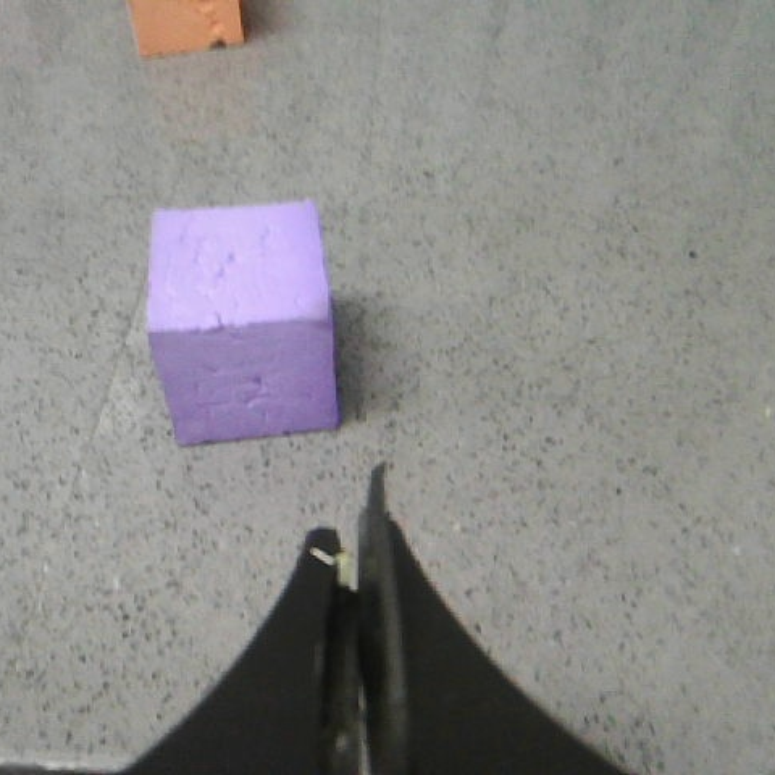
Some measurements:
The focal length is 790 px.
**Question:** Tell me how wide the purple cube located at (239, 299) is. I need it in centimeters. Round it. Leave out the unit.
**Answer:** 6

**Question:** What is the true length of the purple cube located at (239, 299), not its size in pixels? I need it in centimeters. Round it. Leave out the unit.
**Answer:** 8

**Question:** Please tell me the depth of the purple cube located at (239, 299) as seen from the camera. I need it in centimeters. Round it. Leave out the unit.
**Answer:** 25

